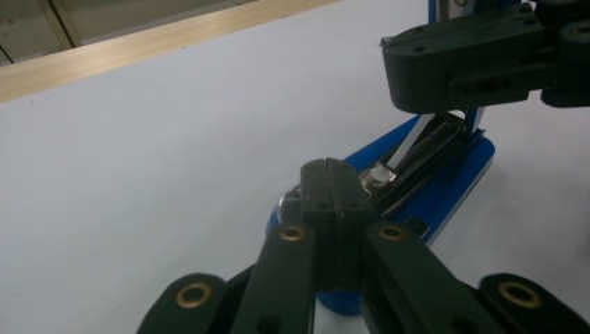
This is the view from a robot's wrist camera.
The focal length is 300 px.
**Question:** How far is it from point (131, 228) over to point (206, 77) in cm?
**Answer:** 12.8 cm

**Question:** What's the camera's distance to point (131, 228) in cm?
**Answer:** 13.5 cm

**Question:** Compare the depth of point (462, 32) and point (206, 77). Which is farther?
**Answer:** point (206, 77)

**Question:** Range to point (237, 25) in cm?
**Answer:** 33.5 cm

**Question:** How far apart, point to point, are point (272, 188) and point (237, 25) in cm?
**Answer:** 25.2 cm

**Question:** Which of these is closer to the viewer: point (92, 213) or point (550, 156)?
**Answer:** point (92, 213)

